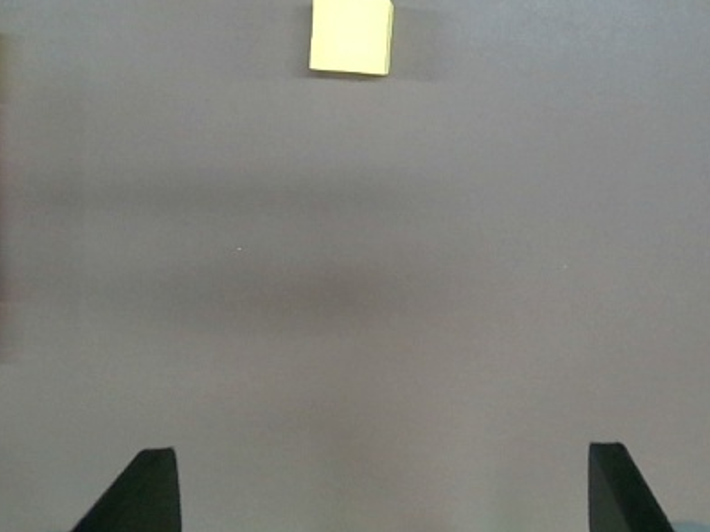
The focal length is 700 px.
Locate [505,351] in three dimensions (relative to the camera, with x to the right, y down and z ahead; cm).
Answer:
(14.6, 8.2, 67.0)

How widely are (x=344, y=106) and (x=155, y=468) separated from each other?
1.646 feet

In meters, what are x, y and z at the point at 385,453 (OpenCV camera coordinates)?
(0.032, 0.187, 0.715)

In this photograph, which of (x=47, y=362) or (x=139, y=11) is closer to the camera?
(x=139, y=11)

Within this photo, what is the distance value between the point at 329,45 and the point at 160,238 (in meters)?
0.25

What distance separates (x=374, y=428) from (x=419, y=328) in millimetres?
115

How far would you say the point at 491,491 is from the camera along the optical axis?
2.342 feet

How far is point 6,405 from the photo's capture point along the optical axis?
0.75 m

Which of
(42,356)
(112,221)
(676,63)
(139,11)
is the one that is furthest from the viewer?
(42,356)

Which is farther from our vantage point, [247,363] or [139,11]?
[247,363]

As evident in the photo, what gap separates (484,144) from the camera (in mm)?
618

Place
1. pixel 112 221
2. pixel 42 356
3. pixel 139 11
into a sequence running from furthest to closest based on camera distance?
pixel 42 356
pixel 112 221
pixel 139 11

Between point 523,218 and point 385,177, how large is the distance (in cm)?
13.4

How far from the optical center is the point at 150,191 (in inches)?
26.30

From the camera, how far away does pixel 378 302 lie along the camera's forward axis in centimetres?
67.2

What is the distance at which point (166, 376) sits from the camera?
0.72 meters

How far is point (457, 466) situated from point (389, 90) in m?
0.38

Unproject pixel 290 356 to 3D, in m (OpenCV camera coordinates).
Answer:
(-0.061, 0.087, 0.699)

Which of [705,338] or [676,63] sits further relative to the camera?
[705,338]

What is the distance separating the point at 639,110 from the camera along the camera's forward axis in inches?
23.31

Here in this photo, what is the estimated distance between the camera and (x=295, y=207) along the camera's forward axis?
0.66 metres

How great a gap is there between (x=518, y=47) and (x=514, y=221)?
6.24 inches

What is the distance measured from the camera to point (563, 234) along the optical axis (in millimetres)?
632
